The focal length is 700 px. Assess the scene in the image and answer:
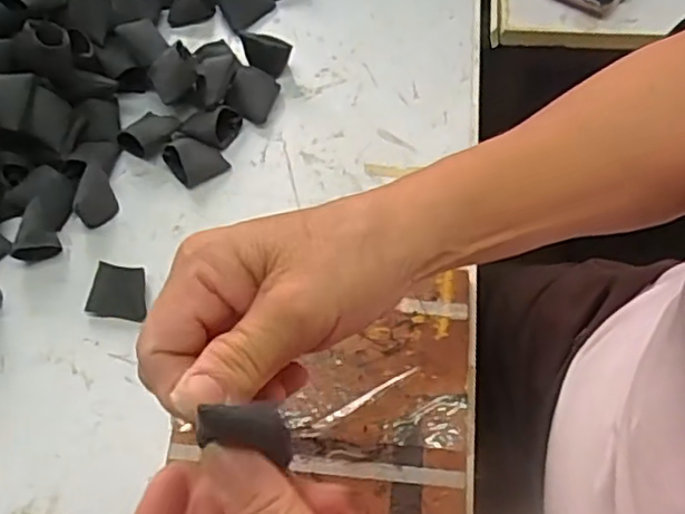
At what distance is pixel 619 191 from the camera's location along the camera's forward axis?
307 mm

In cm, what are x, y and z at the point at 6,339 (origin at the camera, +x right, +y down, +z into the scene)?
(-23.0, 5.6, 47.0)

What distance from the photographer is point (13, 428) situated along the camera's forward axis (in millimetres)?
444

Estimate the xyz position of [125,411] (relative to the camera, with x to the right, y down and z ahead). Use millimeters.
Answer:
(-141, 100, 446)

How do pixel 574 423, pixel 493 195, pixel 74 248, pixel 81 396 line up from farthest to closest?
1. pixel 74 248
2. pixel 81 396
3. pixel 574 423
4. pixel 493 195

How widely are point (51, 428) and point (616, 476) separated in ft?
1.101

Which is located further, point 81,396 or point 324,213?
point 81,396

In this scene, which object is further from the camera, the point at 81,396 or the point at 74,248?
the point at 74,248

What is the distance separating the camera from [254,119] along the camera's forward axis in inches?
21.48

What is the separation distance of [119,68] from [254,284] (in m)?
0.362

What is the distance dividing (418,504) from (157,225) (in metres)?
0.264

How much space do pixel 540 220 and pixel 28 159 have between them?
15.17 inches

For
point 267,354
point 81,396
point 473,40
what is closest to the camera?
point 267,354

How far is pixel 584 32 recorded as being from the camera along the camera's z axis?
1.840ft

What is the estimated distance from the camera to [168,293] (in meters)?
0.230

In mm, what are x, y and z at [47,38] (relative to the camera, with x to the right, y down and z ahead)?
(-212, -156, 493)

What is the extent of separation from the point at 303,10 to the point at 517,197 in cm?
36.8

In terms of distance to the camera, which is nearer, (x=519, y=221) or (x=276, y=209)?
(x=519, y=221)

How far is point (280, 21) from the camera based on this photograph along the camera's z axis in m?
0.584

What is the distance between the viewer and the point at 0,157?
1.676 feet

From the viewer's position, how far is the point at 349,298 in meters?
0.229

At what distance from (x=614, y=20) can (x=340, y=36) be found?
0.219 m

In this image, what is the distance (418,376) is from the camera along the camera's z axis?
1.436ft
